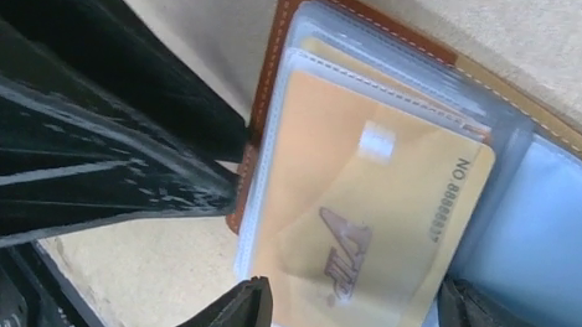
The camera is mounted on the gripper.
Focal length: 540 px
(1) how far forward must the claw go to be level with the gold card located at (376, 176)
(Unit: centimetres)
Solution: Still 1.2cm.
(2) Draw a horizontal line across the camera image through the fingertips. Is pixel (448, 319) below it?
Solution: Yes.
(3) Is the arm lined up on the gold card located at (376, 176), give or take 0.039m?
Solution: Yes
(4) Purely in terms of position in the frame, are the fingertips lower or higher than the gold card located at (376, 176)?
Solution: The fingertips are lower in the frame.
